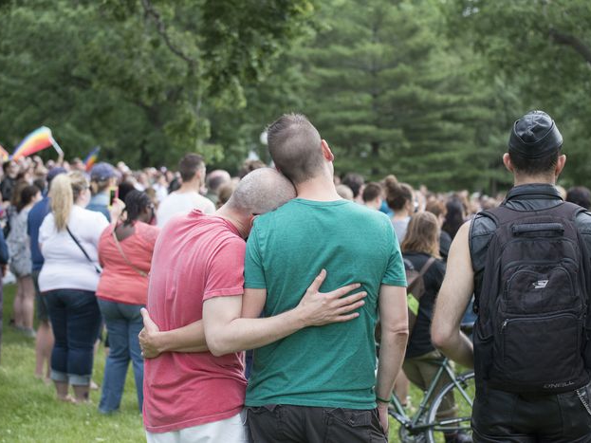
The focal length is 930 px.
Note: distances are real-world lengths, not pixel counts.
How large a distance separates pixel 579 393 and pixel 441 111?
42539 mm

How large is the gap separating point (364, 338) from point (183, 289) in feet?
2.42

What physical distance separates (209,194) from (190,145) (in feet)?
33.1

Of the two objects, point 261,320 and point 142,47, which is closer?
point 261,320

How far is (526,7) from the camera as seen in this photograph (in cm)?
2365

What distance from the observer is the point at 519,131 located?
3552 mm

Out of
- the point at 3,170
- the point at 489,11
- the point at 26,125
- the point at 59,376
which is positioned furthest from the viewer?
the point at 26,125

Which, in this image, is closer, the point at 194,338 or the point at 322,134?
the point at 194,338

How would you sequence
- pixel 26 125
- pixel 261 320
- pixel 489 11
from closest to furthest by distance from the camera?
pixel 261 320 → pixel 489 11 → pixel 26 125

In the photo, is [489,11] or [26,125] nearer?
[489,11]

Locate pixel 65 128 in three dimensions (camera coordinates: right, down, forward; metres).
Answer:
(-8.22, -3.33, 33.21)

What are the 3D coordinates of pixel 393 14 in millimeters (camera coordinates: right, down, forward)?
(4785, -10128, 45268)

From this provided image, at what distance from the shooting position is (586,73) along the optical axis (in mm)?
26404

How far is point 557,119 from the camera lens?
110 feet

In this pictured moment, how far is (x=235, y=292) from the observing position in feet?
11.2

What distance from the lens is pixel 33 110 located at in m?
33.6

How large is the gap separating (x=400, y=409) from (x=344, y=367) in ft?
12.8

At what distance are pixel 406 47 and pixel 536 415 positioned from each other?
42.6 m

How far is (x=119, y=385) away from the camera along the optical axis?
7925 millimetres

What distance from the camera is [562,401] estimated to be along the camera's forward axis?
3414 millimetres

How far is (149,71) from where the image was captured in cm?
2119

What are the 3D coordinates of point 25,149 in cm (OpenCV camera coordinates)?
(-629, -168, 2158)

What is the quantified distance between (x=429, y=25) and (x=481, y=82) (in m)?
3.70
